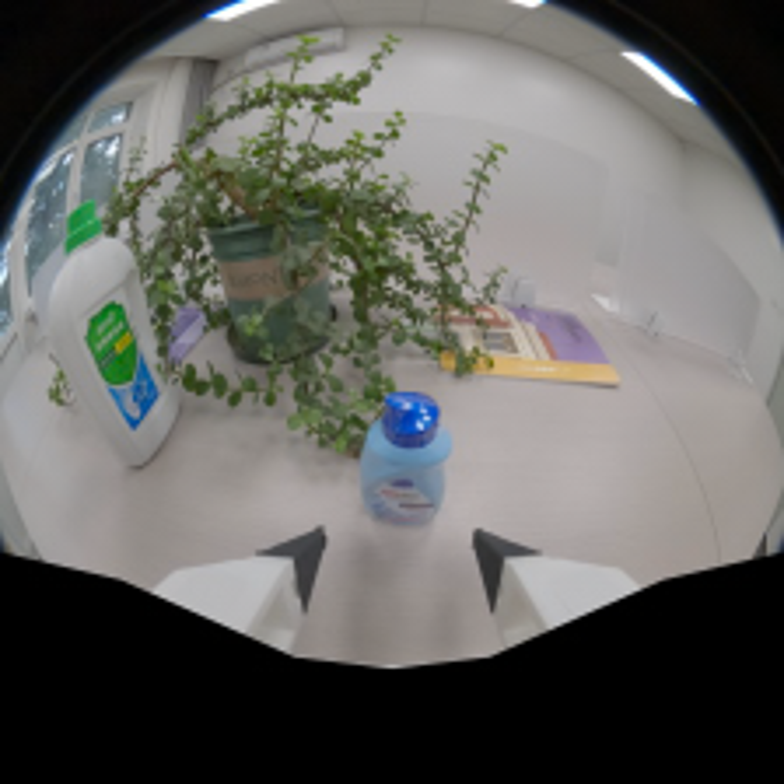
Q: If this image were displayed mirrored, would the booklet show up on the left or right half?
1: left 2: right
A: 1
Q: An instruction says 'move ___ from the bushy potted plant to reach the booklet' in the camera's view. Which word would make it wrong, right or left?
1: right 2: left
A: 2
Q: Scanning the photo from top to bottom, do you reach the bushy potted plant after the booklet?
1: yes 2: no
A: 2
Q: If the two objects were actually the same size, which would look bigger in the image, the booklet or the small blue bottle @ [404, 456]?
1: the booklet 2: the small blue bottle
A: 2
